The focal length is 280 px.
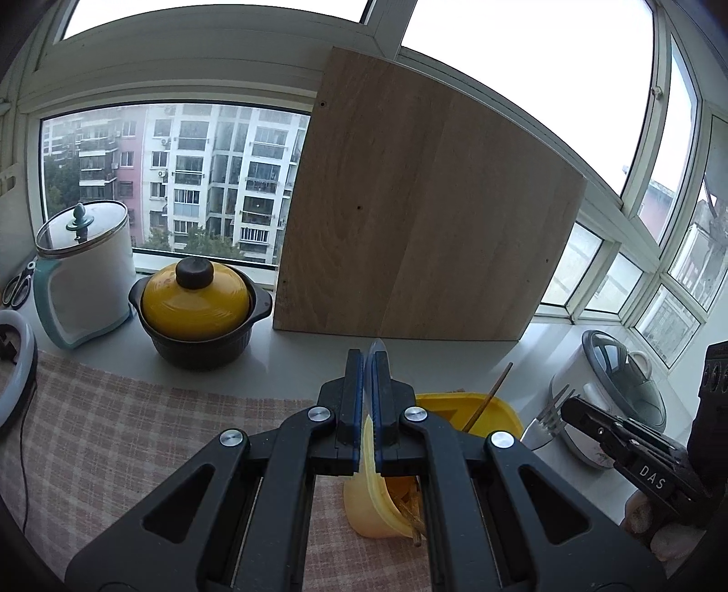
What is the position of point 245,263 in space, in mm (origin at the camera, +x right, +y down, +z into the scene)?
(-225, -44, 494)

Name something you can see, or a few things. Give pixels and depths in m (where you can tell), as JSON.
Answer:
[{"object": "yellow container", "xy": [498, 410], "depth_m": 0.223}, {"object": "big wooden board", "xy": [410, 218], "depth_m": 0.384}, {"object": "yellow-lidded black pot", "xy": [196, 309], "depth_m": 0.276}, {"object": "checked cloth", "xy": [114, 433]}, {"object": "glass lid", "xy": [59, 233]}, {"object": "translucent white spoon", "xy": [376, 347]}]

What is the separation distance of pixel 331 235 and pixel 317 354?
0.174 m

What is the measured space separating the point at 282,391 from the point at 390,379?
277 mm

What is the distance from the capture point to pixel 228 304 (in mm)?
305

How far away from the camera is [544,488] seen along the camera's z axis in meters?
0.046

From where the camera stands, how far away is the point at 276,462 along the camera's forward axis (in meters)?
0.057

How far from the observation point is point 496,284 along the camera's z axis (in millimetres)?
487

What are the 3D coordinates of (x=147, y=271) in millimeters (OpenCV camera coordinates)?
(-401, -30, 402)

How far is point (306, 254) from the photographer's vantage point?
37.4 cm

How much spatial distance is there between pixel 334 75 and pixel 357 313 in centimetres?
34.5

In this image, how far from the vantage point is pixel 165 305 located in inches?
10.34

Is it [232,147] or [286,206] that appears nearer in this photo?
[232,147]

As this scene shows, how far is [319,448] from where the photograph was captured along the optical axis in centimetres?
6.9

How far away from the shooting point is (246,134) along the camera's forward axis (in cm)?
36.9

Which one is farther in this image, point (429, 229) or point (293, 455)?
point (429, 229)

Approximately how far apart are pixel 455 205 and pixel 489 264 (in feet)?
0.451

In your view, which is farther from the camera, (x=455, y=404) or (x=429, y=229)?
(x=429, y=229)
